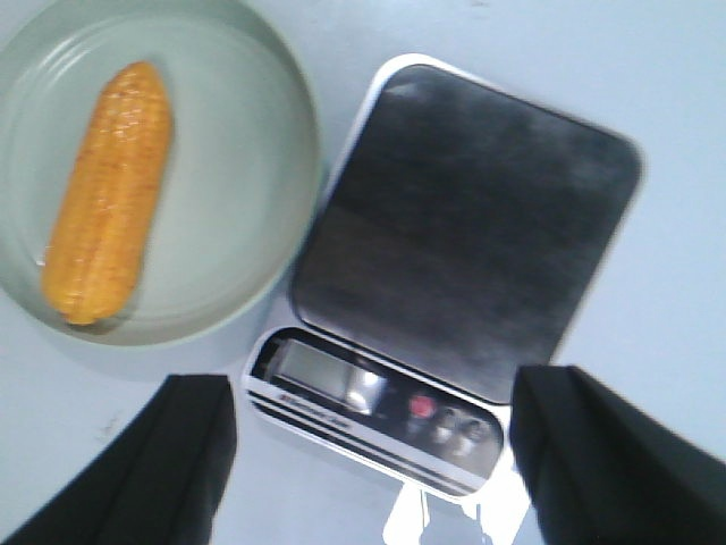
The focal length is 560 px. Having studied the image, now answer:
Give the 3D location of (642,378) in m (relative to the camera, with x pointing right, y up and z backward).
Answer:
(0.156, -0.066, -0.311)

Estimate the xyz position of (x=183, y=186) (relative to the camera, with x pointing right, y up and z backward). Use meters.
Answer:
(-0.100, 0.041, -0.317)

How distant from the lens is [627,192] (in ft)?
0.90

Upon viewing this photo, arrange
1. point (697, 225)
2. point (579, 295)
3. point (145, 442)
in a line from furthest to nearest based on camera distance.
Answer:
point (697, 225)
point (579, 295)
point (145, 442)

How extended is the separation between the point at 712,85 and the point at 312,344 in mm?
262

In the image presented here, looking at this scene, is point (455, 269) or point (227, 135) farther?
point (227, 135)

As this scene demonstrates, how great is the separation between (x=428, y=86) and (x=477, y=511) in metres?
0.23

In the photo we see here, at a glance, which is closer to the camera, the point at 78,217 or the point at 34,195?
the point at 78,217

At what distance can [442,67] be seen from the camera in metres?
0.28

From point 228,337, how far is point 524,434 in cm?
24.1

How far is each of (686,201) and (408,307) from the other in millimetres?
169

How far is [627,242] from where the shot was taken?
31.2 cm

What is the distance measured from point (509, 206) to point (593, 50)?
0.366 ft

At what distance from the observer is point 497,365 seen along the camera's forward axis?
276 millimetres

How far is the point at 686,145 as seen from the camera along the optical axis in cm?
31.2

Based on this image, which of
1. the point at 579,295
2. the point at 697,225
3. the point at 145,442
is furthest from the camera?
the point at 697,225

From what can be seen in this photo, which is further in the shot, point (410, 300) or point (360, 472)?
point (360, 472)

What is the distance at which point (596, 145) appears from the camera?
274 millimetres

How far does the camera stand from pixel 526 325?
0.904ft

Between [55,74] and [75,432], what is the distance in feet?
0.67

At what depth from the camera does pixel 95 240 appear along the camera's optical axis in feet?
0.92

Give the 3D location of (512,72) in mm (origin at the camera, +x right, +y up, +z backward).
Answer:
(85, 104, -312)

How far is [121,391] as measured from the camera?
0.32 m
